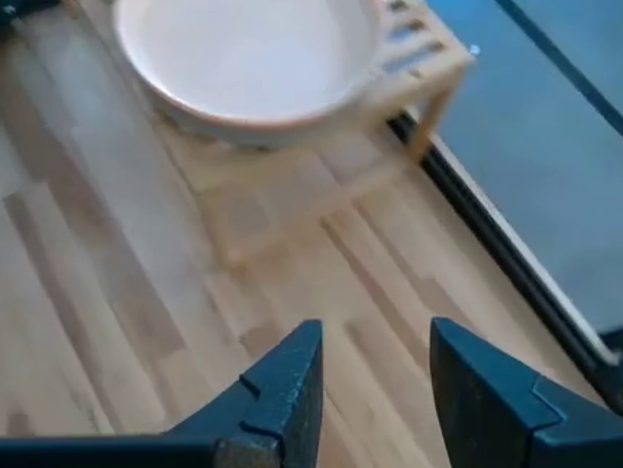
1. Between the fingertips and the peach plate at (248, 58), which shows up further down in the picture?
the fingertips
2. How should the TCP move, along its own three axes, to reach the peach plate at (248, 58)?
73 millimeters left / 72 millimeters up / 269 millimeters forward
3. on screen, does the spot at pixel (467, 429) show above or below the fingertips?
below
